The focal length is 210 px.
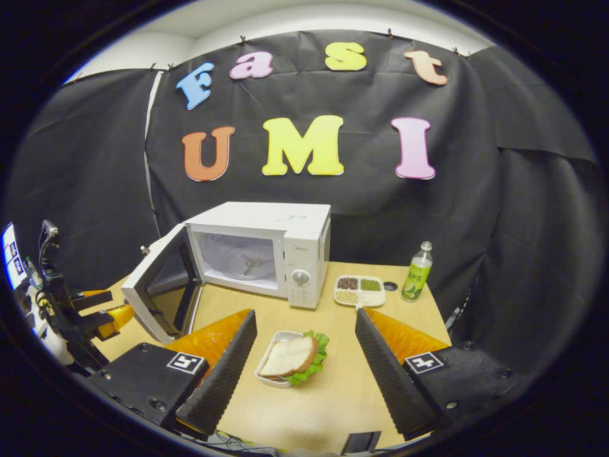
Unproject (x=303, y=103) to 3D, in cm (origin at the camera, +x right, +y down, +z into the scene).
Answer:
(-0.1, -63.1, 74.1)

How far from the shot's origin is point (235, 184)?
0.90 meters

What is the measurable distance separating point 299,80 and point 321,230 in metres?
0.81

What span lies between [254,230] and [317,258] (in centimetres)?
17.5

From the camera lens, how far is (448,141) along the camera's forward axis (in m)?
0.61

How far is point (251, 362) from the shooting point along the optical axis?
0.34 metres

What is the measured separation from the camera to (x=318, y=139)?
786 mm

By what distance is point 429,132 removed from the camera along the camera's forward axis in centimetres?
62.4

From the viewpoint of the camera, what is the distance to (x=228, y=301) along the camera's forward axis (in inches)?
21.76

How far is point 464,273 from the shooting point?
740 mm

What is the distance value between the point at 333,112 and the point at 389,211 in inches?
21.17

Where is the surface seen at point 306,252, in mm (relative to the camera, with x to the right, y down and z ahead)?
(5, 62, 448)

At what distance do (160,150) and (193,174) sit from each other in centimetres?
30.6

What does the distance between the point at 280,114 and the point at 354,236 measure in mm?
707

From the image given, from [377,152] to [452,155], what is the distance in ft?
1.12

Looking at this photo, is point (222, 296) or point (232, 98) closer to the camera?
point (222, 296)

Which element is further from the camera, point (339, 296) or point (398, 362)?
point (339, 296)

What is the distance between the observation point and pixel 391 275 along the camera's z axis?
26.25 inches

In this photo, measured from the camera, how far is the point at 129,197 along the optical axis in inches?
26.43

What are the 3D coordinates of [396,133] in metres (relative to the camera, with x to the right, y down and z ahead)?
(0.379, -0.442, 0.681)

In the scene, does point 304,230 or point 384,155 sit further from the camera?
point 384,155

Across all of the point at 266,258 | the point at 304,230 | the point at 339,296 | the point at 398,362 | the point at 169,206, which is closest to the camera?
the point at 398,362

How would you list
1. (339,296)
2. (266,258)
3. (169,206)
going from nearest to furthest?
(339,296) → (266,258) → (169,206)
